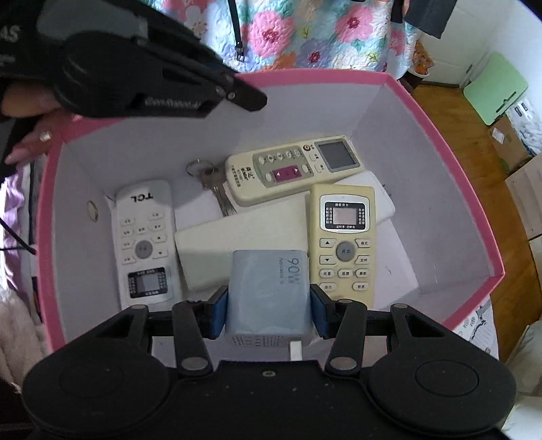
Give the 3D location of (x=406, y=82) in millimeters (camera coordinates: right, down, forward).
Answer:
(766, -845, 1048)

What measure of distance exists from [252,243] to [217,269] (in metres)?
0.035

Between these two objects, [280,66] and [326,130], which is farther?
[280,66]

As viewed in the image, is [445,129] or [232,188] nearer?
[232,188]

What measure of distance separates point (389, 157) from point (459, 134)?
1.601 metres

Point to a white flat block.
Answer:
[237,244]

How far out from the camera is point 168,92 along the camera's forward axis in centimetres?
10.0

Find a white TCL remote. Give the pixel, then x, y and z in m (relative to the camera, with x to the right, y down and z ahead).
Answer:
[144, 237], at (-0.111, 0.002, 0.209)

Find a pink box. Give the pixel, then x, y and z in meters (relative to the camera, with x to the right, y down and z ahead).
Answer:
[451, 190], at (0.151, -0.037, 0.165)

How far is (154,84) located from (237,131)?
120mm

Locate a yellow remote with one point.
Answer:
(342, 237)

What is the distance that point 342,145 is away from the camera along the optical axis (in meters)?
0.258

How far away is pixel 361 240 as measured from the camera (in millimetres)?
197

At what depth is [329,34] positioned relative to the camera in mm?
627

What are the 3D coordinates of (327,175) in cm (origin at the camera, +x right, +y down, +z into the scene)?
(6.0, -5.9, 24.2)

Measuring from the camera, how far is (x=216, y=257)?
20.3cm

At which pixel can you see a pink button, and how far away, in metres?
(291, 169), 0.238 metres

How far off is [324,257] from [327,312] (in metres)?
0.100

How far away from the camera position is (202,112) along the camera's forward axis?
0.137 meters

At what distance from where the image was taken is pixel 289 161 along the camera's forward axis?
0.788 feet

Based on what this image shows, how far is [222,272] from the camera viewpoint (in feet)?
0.656

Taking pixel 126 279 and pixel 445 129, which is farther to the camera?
pixel 445 129
